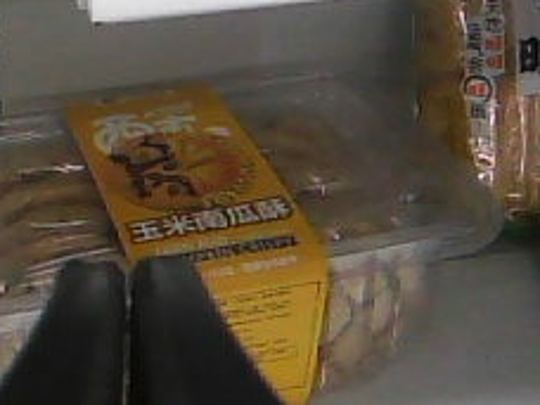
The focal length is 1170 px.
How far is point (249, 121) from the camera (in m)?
0.53
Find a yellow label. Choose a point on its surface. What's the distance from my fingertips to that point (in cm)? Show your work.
Where the fingertips would meet: at (125, 346), depth ≈ 12.0 cm
Yellow label: at (190, 190), depth ≈ 47.2 cm
Forward = object depth - fingertip depth = 47.2 - 12.0 = 35.2 cm
Right of the fingertips ≈ 2.6 cm
Down from the fingertips ≈ 2.5 cm
Total distance = √(forward² + right² + down²) = √(35.2² + 2.6² + 2.5²) = 35.4 cm
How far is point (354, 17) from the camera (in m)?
0.64
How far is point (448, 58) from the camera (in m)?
0.58
